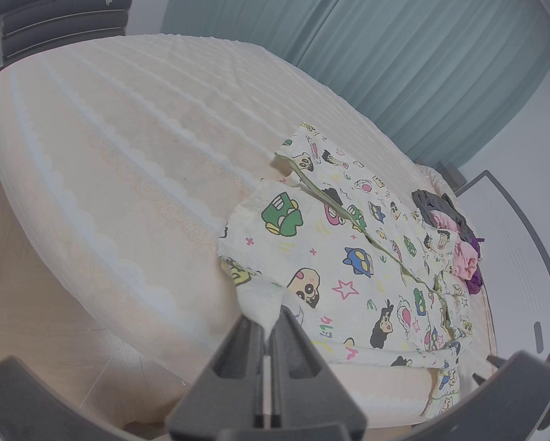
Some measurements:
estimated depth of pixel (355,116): 0.862 m.
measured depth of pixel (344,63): 1.099 m.
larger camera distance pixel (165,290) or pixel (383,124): Pixel (383,124).
